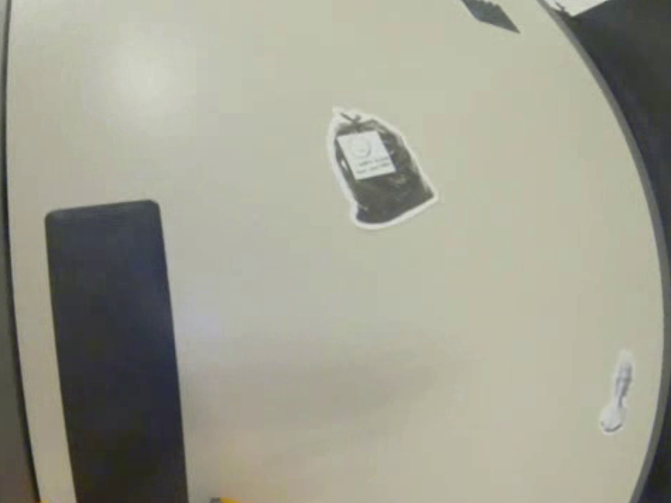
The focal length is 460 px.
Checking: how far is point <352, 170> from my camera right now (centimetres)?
That's 15.9 cm.

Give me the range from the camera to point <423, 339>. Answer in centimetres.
Its depth is about 15.7 cm.

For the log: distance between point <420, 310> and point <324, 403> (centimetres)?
It comes to 4.8 cm.

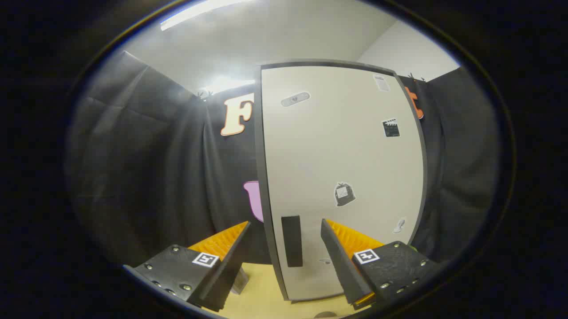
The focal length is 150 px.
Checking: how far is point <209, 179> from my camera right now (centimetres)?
That's 77.2 cm.

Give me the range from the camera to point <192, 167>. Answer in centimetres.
Its depth is about 70.6 cm.

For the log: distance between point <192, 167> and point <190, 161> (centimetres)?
It comes to 4.0 cm.

